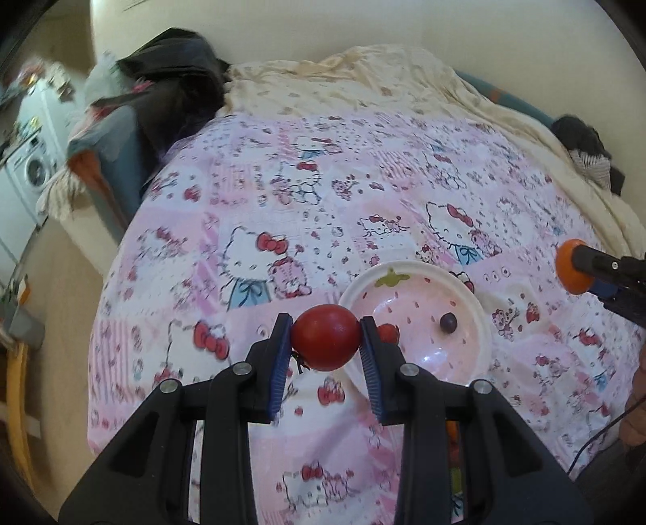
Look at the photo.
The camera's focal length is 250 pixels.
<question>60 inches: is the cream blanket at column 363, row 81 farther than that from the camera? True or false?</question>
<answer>false</answer>
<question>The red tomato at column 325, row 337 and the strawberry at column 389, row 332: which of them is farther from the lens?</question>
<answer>strawberry</answer>
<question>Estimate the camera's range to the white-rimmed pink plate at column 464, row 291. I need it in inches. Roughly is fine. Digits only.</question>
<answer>12</answer>
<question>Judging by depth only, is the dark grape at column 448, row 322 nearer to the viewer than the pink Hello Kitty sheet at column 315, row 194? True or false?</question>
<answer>true</answer>
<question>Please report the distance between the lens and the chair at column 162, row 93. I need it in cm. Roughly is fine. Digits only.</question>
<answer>46</answer>
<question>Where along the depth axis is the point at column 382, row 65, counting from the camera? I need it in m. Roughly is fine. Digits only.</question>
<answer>1.01</answer>
